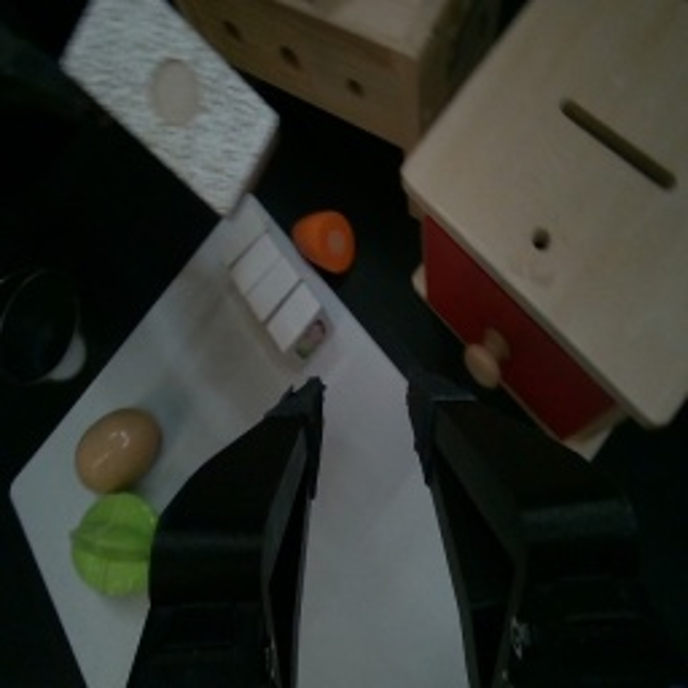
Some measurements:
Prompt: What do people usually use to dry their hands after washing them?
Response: A towel

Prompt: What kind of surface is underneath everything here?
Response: It is a dark, nearly black surface.

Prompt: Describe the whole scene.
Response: In a dim view from above, two black gripper fingers reach over a white board that holds a brown egg, a bright green rounded piece and a row of small white blocks. An orange piece lies just off the board's edge. Around it are a wooden box with a red front and a round knob, another wooden block with holes, and a pale textured block.

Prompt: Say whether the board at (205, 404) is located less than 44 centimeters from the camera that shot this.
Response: Yes.

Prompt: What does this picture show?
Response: A black two-fingered gripper is over a white board with toy-like food pieces on it, with wooden boxes nearby.

